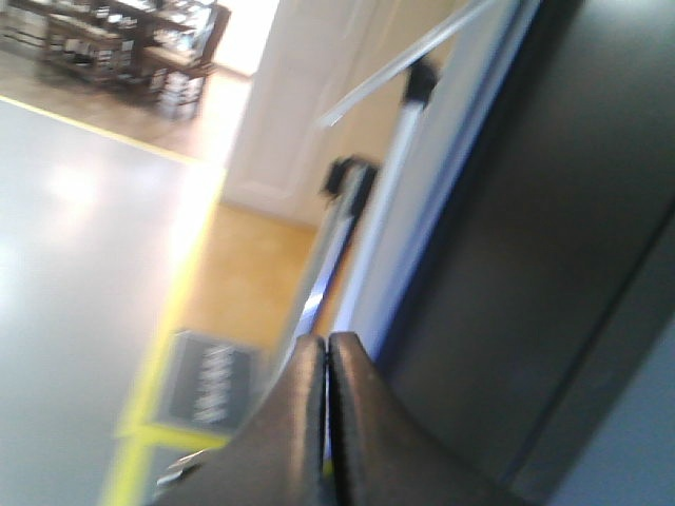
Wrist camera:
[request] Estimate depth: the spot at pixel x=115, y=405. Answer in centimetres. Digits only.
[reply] 137.1
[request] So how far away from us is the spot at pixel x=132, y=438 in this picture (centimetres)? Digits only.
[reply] 127.4
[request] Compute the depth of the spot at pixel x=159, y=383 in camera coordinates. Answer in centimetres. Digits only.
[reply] 145.2
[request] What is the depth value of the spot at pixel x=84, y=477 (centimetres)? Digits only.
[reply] 116.3
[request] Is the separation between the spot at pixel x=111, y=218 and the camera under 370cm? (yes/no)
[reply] Yes
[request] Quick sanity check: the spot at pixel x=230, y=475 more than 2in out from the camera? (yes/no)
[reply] Yes
